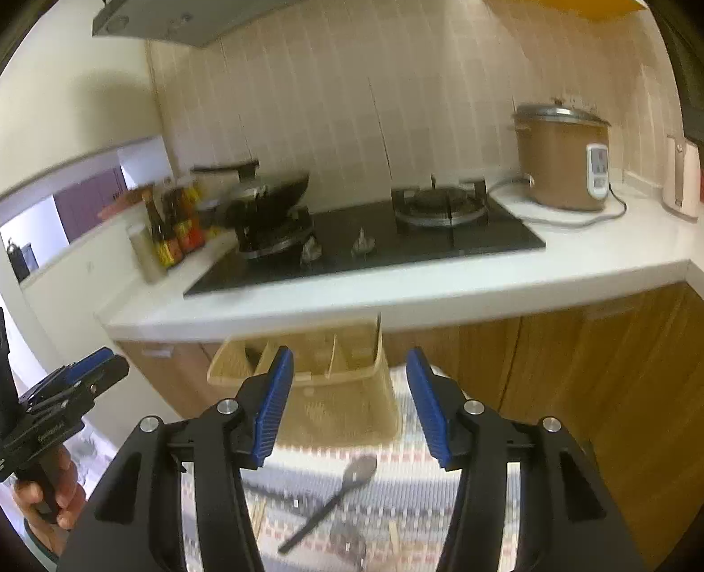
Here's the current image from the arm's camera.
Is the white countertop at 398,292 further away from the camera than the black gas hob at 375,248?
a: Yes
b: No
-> b
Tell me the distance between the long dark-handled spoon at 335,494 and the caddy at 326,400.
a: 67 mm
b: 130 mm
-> b
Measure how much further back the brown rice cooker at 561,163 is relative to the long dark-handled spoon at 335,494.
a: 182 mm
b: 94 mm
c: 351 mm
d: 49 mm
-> a
